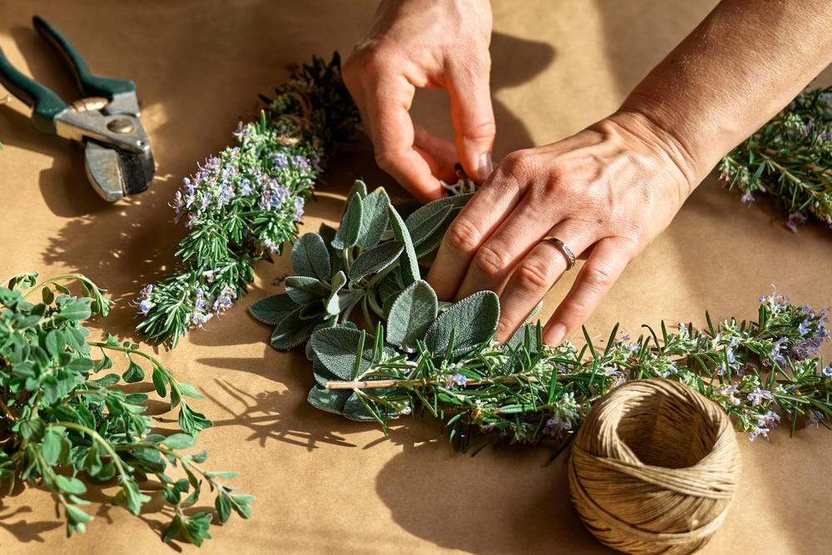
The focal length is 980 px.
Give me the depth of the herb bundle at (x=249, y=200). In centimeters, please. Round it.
58 cm.
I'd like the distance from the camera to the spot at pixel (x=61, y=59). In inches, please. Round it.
27 in.
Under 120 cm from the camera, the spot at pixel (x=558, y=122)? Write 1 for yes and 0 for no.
1
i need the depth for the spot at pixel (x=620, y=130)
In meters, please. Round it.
0.59 m.
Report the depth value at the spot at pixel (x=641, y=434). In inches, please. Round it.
19 in.
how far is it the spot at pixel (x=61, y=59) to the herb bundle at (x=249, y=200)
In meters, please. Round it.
0.21 m.
